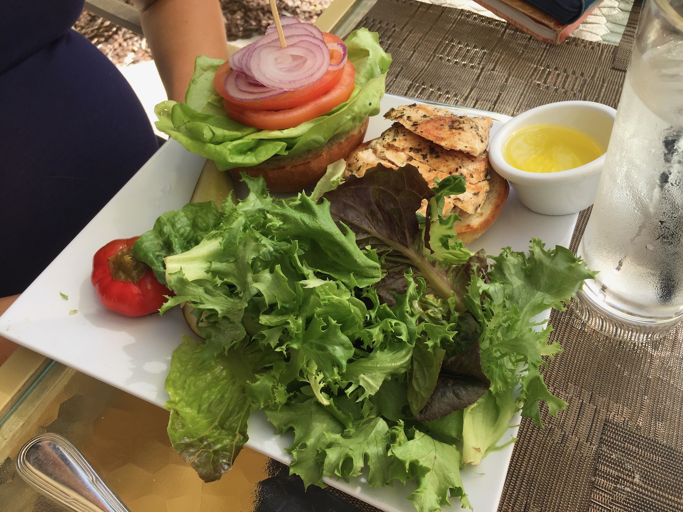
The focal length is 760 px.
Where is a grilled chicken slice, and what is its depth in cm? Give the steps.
Position in the image: (425, 163)
Edges: (363, 144), (487, 185)
Size in pixels = sqrt((487 - 363)^2 + (185 - 144)^2) = 131 px
True size: about 8.6 cm
Depth = focal length * true size / size in pixels = 760 * 8.6 / 131 = 49.9 cm
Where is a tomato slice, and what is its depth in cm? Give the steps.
Position in the image: (297, 111)
Edges: (234, 119), (353, 88)
Size in pixels = sqrt((353 - 234)^2 + (119 - 88)^2) = 123 px
True size: about 8.3 cm
Depth = focal length * true size / size in pixels = 760 * 8.3 / 123 = 51.3 cm
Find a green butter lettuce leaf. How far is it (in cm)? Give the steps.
Position in the image: (267, 143)
Edges: (169, 135), (384, 86)
Size in pixels = sqrt((384 - 169)^2 + (135 - 86)^2) = 221 px
True size: about 15.2 cm
Depth = focal length * true size / size in pixels = 760 * 15.2 / 221 = 52.3 cm
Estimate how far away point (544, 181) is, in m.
0.467
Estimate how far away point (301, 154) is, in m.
0.528
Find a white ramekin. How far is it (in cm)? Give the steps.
Position in the image: (561, 181)
Edges: (527, 206), (591, 102)
Size in pixels = sqrt((591 - 527)^2 + (206 - 102)^2) = 122 px
True size: about 7.7 cm
Depth = focal length * true size / size in pixels = 760 * 7.7 / 122 = 48.0 cm
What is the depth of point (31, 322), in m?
0.474
